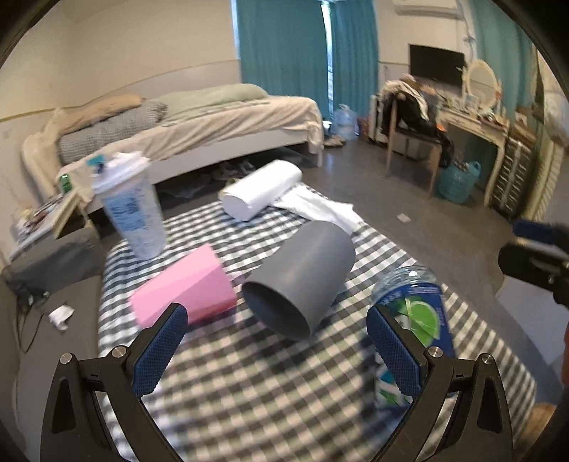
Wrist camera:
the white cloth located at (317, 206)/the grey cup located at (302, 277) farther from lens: The white cloth.
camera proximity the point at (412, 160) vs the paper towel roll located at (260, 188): The paper towel roll located at (260, 188).
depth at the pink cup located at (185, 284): 17 cm.
